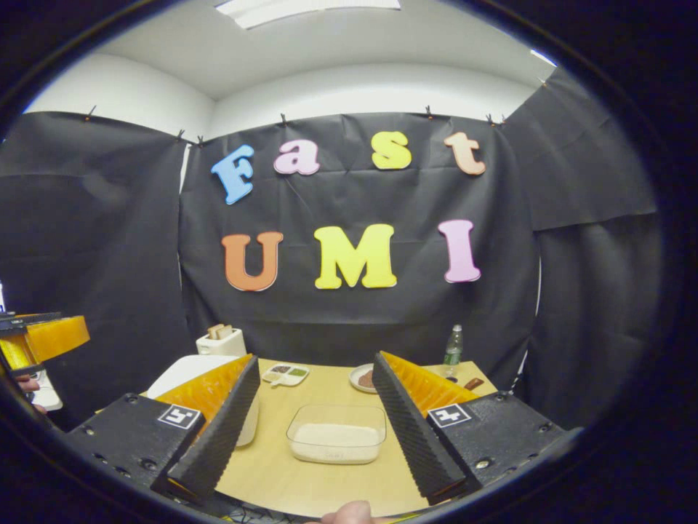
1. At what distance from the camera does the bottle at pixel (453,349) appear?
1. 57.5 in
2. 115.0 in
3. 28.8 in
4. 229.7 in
3
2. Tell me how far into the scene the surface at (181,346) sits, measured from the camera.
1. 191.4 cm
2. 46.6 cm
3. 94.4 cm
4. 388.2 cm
3
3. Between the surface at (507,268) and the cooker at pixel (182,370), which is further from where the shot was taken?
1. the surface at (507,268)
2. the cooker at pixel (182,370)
1
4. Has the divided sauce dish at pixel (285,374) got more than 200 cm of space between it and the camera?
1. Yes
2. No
2
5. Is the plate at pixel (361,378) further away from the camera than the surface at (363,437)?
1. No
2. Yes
2
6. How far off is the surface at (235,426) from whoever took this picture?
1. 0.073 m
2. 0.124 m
1
